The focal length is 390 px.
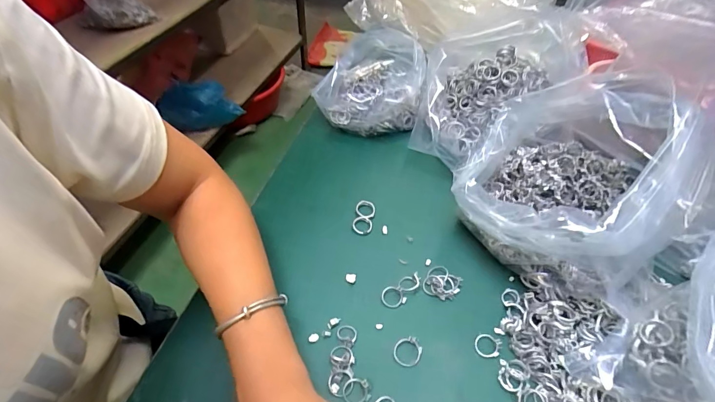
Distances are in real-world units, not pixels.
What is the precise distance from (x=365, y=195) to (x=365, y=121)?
4.48 inches

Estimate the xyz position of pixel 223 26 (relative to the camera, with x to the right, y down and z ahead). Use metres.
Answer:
(-0.542, -0.708, 1.570)

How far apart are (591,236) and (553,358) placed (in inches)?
4.96

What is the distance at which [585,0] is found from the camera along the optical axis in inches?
23.07

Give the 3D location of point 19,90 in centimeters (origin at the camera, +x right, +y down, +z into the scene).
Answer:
(-17.0, -5.5, 19.5)

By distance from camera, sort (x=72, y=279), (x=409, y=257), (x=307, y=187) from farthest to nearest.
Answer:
(x=307, y=187) > (x=409, y=257) > (x=72, y=279)

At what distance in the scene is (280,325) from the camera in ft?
0.987

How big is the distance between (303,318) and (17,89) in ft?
0.872

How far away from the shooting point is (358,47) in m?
0.534

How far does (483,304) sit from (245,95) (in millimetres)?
1385

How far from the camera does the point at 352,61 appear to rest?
21.71 inches

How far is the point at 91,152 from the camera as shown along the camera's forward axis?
245mm

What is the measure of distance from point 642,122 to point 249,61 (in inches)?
55.02

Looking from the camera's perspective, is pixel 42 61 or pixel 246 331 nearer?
pixel 42 61

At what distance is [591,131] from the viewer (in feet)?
1.302

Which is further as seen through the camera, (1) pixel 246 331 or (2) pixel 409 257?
(2) pixel 409 257

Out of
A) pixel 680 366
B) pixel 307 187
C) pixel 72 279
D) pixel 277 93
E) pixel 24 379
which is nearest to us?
pixel 24 379

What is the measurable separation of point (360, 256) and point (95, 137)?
10.21 inches

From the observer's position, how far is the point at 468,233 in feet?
1.438

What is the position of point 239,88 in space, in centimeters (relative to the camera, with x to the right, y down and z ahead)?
(-46.4, -44.5, 152.8)

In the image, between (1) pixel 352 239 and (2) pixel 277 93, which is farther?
(2) pixel 277 93

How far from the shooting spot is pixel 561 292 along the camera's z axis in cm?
37.8

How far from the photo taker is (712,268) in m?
0.250
